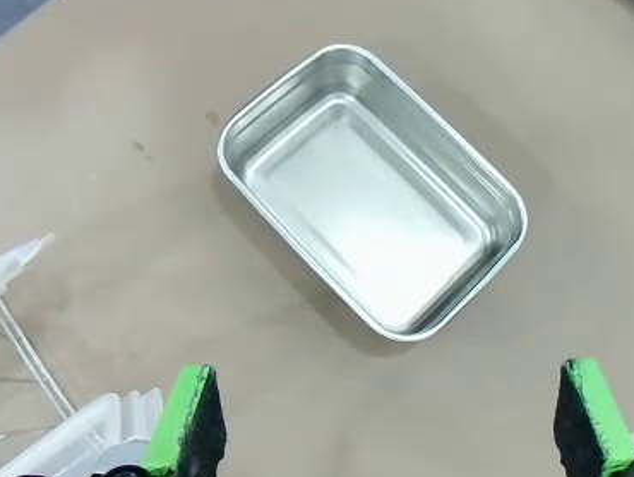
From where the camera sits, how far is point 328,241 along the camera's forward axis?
1.394ft

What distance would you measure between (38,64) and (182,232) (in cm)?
19.3

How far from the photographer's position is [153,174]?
437mm

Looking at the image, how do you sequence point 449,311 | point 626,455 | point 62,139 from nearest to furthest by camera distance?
point 626,455
point 449,311
point 62,139

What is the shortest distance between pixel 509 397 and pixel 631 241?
0.501 feet

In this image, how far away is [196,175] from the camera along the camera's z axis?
437 mm

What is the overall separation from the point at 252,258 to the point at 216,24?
190 mm

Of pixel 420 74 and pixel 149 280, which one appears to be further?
pixel 420 74

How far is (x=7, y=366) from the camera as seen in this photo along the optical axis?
1.316 feet

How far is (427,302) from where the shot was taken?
1.355 ft

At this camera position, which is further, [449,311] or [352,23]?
[352,23]

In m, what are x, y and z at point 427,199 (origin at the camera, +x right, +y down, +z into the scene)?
(0.078, -0.027, 0.434)

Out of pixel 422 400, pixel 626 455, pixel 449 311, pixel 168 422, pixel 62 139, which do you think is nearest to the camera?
pixel 626 455

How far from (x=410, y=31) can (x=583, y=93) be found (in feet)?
0.49

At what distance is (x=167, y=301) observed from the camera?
41.5cm

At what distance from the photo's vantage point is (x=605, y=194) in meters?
0.44

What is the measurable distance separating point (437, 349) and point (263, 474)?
14.3cm

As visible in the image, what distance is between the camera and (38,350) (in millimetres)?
405

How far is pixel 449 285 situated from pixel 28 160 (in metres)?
0.33

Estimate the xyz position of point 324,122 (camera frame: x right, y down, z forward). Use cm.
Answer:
(0.5, -8.4, 44.7)

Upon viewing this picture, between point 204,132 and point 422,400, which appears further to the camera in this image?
point 204,132

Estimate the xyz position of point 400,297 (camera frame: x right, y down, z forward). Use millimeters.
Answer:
(56, 40, 415)

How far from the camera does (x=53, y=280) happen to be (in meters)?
0.42
